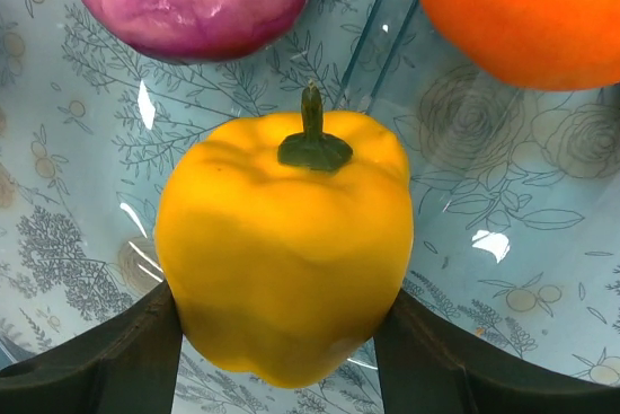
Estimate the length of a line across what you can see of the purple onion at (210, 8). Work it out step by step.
Actual size ≈ 6.2 cm
Edge pixels: (88, 8), (302, 8)
Size in the image = 302 - 88 = 214 px
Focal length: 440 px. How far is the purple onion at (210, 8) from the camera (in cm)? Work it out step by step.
Depth = focal length · actual size / size in the image = 440 · 6.2 / 214 = 12.7 cm
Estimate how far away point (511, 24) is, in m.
0.091
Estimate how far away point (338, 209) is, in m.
0.103
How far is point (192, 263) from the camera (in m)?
0.114
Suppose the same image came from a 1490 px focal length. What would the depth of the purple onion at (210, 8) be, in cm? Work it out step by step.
Depth = focal length · actual size / size in the image = 1490 · 6.2 / 214 = 43.2 cm
